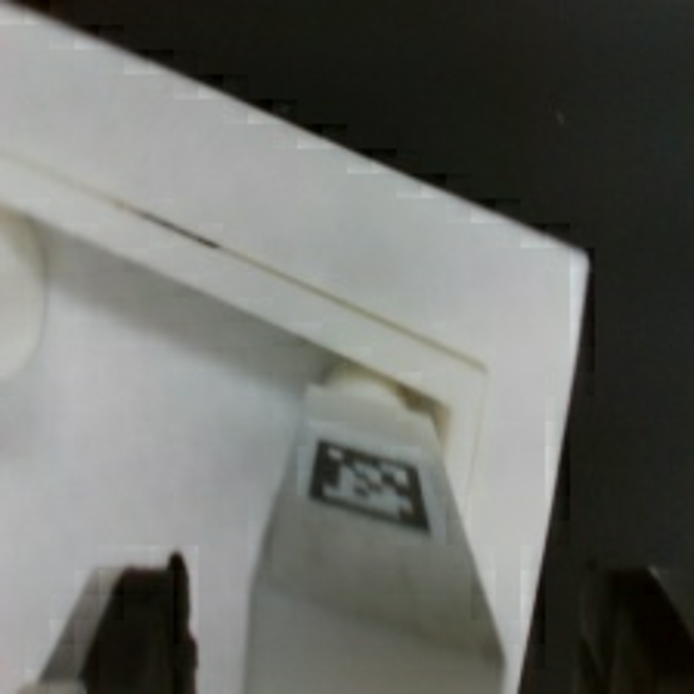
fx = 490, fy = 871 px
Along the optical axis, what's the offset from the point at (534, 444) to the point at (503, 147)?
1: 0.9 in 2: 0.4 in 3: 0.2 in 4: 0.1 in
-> 1
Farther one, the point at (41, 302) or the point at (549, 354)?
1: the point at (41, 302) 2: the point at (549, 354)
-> 1
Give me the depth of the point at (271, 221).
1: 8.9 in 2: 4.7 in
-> 2
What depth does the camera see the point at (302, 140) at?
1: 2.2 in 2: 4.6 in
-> 2
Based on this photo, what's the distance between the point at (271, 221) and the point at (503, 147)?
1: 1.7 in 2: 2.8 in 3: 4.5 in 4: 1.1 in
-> 2
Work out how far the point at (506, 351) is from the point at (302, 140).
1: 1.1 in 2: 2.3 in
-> 2
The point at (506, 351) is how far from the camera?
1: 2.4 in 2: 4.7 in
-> 2
